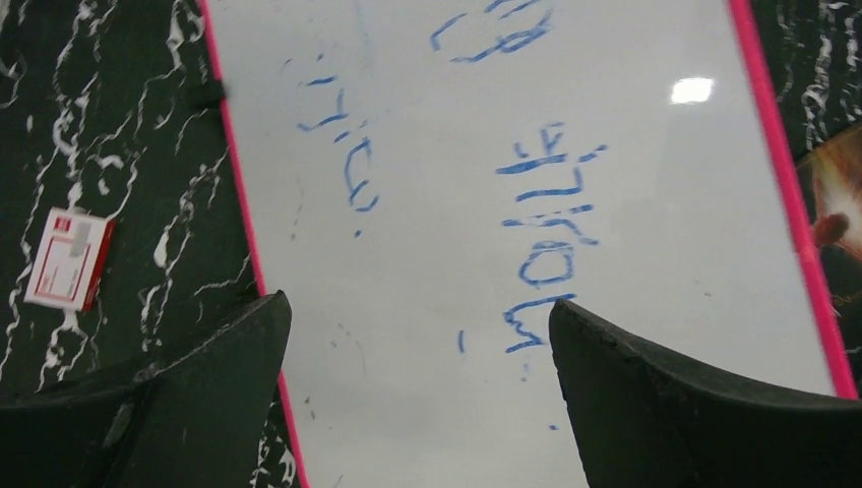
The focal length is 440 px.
Operator: Please identify which of the whiteboard and the white box is nearest the camera.
Robot: The whiteboard
Operator: Give me the direct distance from the white box seen at (70, 257) to the whiteboard seen at (489, 153). Round it. Don't use digits.
Robot: Thirty-two centimetres
Operator: how long the white box in real life
Round it. Don't use digits.
Robot: Seven centimetres
